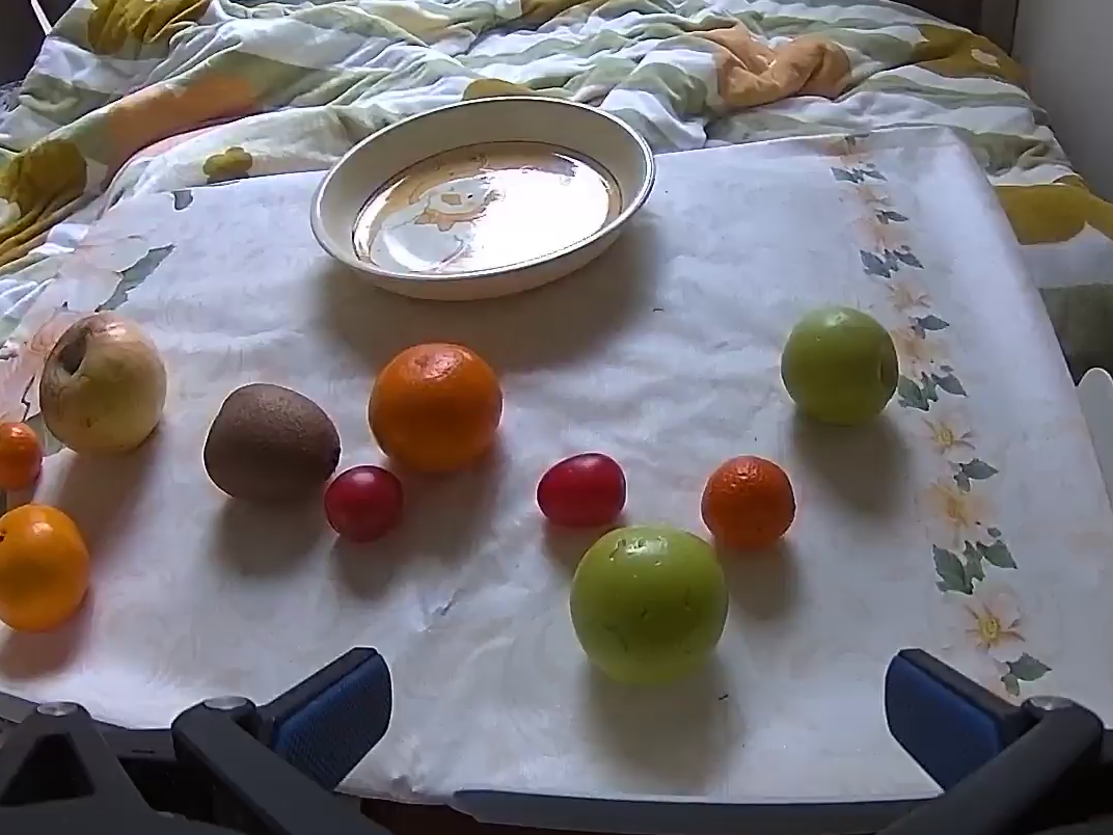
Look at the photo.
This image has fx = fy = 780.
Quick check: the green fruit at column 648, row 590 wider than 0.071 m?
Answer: No
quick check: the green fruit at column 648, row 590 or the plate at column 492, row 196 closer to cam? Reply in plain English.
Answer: The green fruit is closer to the camera.
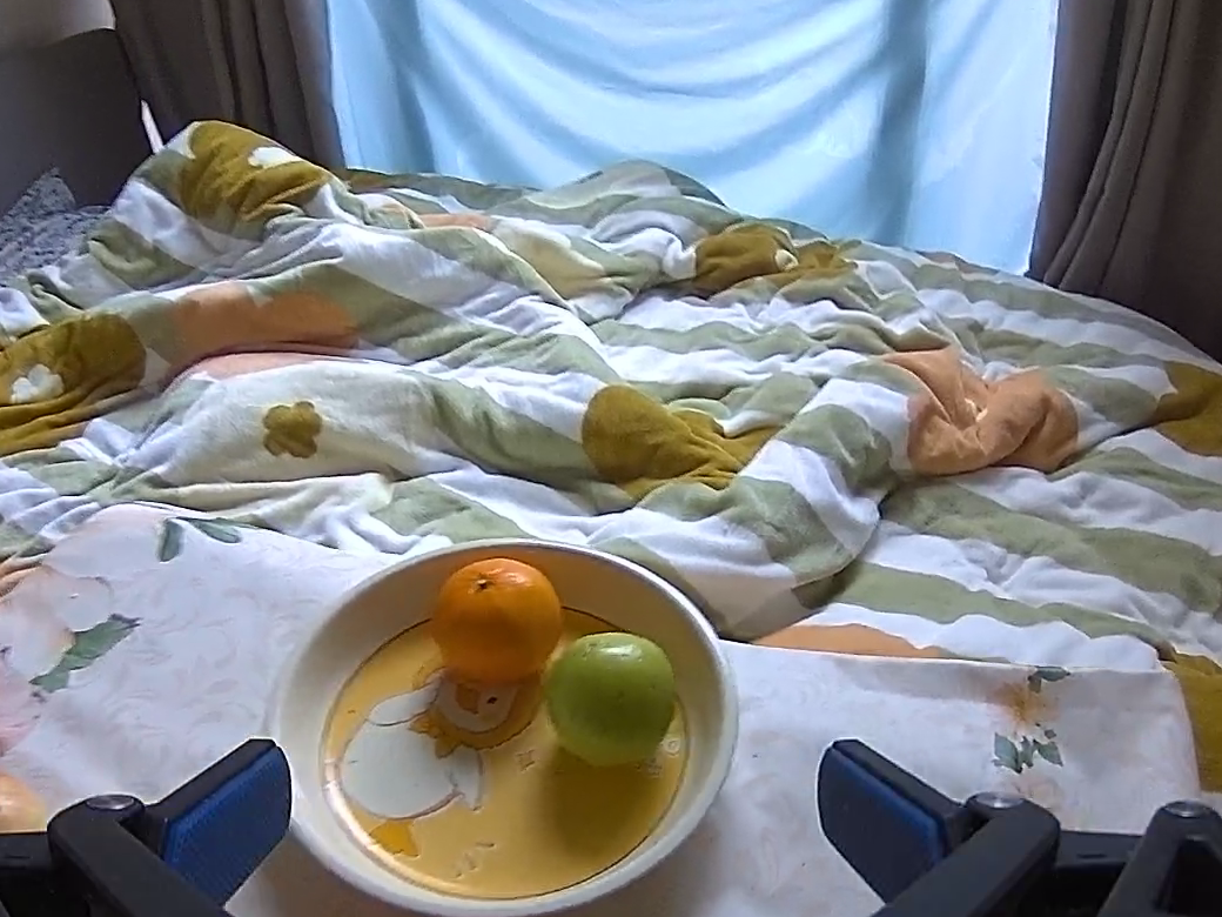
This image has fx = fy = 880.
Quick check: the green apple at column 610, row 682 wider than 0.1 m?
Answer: No
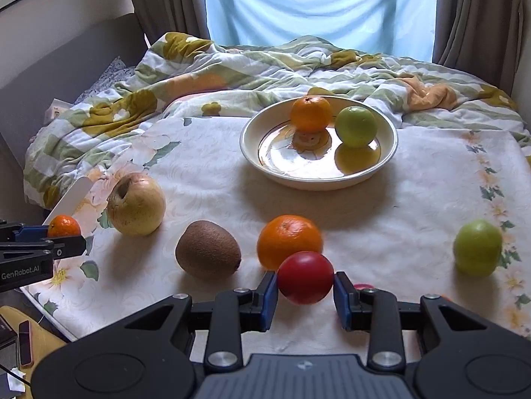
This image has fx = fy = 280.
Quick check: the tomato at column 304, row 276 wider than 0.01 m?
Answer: Yes
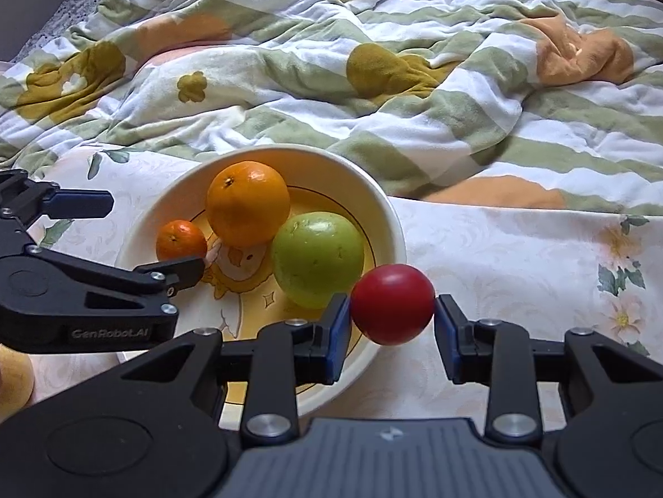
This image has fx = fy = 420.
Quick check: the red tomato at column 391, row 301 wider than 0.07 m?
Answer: No
